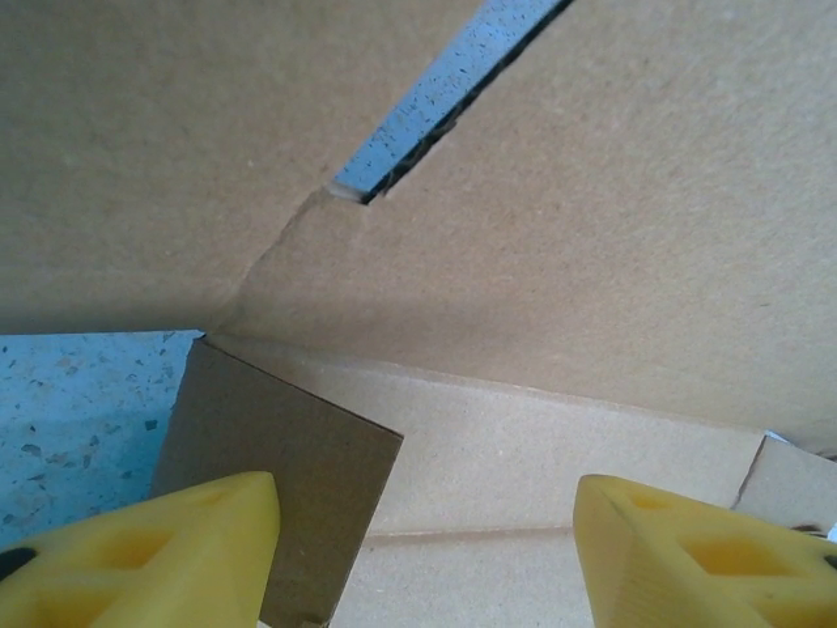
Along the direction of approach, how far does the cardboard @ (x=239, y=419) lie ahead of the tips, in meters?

0.006 meters

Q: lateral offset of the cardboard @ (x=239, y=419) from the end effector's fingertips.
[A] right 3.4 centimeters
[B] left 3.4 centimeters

B

